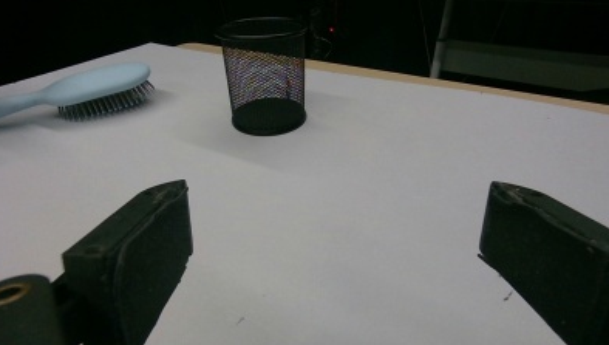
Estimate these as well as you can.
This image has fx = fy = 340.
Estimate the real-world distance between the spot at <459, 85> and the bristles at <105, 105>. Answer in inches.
18.9

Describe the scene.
A white tabletop holds a light blue hairbrush on the left and a black mesh cup near the back edge. Two dark gripper jaws reach in from the lower left and right with nothing held between them. The background behind the table is mostly dark.

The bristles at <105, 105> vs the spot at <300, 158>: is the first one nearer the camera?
No.

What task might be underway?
Possibly picking up or moving tabletop items

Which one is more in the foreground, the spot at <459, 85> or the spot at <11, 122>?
spot at <11, 122>

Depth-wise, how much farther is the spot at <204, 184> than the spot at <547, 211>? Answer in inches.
8.1

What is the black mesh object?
An empty pen holder cup

